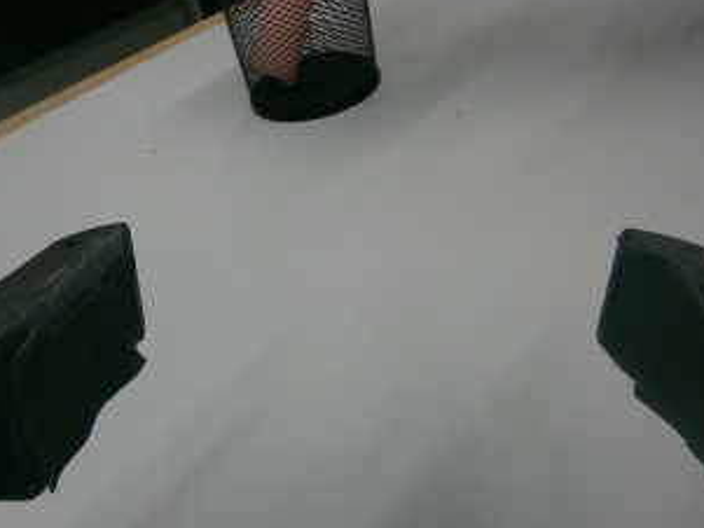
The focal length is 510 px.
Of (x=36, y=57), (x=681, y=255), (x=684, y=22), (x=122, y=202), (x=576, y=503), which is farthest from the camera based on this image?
(x=36, y=57)

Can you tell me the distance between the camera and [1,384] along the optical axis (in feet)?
0.201

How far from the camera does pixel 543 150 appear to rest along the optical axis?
0.236 metres

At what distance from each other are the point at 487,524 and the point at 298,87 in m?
0.258

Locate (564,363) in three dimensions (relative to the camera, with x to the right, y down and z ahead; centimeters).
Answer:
(6.5, 3.0, 15.6)

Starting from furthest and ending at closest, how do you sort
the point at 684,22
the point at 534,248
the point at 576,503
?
the point at 684,22 → the point at 534,248 → the point at 576,503

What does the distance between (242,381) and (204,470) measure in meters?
0.031

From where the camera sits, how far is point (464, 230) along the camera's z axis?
0.677 ft

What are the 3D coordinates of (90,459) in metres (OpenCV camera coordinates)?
(-0.083, 0.062, 0.157)

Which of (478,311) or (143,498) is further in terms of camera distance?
(478,311)

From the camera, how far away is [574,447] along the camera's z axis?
13.7 centimetres

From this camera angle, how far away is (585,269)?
7.15 inches

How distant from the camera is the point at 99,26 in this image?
5.243ft

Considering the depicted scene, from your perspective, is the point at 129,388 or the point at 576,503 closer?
the point at 576,503

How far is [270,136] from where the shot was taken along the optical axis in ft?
0.952

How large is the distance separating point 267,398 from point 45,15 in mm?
1788

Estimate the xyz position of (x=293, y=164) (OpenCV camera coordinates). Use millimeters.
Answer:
(-31, -52, 264)

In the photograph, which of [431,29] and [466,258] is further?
[431,29]

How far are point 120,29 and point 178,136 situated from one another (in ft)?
5.371

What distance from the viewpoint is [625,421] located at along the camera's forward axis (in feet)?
0.460

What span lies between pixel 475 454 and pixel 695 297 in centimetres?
8.4

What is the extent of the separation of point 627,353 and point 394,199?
0.492ft

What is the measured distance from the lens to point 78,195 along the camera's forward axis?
27.9 centimetres
